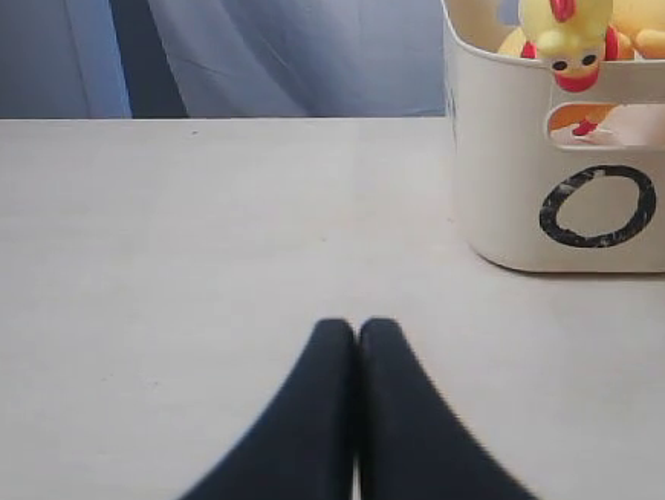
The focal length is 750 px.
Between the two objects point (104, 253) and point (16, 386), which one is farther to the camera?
point (104, 253)

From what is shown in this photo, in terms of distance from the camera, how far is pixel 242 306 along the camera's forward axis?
0.460m

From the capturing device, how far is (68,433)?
0.383 metres

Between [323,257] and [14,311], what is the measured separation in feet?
0.623

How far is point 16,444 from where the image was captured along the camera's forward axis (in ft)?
1.249

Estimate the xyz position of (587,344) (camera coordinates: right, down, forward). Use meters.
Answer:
(0.140, 0.051, 0.418)

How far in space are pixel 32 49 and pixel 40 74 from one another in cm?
3.7

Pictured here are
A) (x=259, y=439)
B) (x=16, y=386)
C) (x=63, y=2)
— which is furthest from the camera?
(x=63, y=2)

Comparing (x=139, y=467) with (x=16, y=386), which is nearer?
(x=139, y=467)

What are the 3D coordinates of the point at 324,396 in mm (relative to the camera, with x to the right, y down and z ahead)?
(-1, 17, 93)

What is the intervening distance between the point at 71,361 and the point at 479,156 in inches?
10.19

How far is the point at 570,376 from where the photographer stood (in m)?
0.398

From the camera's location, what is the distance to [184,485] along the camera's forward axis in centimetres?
35.5

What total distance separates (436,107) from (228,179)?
333 mm

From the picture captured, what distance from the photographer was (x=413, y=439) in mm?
83

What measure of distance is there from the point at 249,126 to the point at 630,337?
15.33 inches

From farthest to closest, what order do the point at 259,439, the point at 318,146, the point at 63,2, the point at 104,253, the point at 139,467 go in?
the point at 63,2 > the point at 318,146 > the point at 104,253 > the point at 139,467 > the point at 259,439

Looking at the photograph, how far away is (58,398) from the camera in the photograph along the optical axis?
1.325 feet

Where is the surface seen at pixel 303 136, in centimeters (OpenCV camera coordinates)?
(-2.6, -10.0, 65.8)

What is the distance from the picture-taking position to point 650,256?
0.453 meters

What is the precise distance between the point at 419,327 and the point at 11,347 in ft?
0.755

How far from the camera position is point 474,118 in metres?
0.434

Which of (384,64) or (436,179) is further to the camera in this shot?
(384,64)
